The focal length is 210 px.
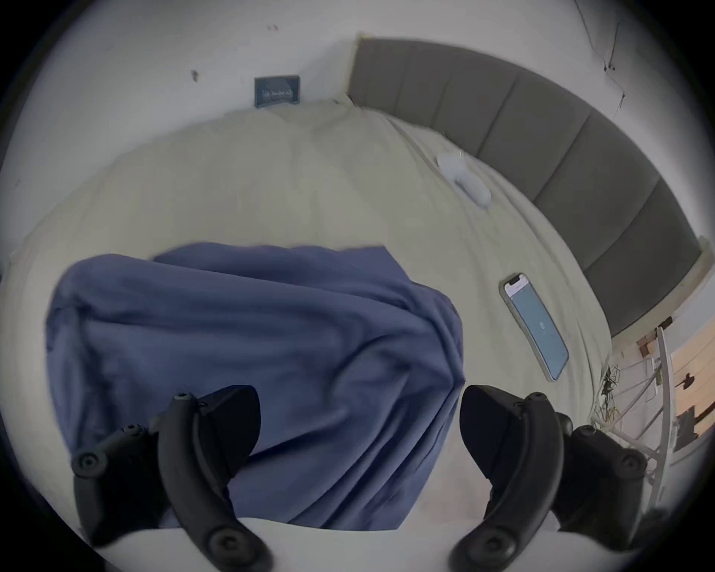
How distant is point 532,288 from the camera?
8.95 inches

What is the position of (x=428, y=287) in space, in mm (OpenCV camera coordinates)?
(67, 1, 194)

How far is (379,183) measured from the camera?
0.273 m

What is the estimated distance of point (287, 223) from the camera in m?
0.204

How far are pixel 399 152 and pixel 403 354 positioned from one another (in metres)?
0.368

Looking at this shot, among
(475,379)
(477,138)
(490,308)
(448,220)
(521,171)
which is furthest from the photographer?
(477,138)

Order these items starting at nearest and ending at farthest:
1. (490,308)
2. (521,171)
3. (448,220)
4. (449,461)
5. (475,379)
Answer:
(449,461), (475,379), (490,308), (448,220), (521,171)

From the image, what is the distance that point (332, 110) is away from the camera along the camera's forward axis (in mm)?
534

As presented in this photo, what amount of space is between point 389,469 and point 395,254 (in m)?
0.186

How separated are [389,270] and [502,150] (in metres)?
0.404

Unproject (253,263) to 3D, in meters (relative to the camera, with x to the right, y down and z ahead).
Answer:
(-0.091, -0.020, 0.173)

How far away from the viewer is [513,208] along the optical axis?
0.305 m

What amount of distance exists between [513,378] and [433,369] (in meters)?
0.098

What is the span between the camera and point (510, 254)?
0.846 feet

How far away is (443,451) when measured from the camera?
0.122 m

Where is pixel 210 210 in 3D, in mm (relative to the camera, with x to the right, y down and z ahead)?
(-167, -86, 197)

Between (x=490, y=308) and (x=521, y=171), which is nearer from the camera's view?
(x=490, y=308)

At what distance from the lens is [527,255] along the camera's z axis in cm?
26.4

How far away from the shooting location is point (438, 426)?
131mm

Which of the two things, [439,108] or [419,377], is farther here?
[439,108]

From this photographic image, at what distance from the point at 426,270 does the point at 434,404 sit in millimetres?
125

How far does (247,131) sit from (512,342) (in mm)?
613

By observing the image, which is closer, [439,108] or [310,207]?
[310,207]
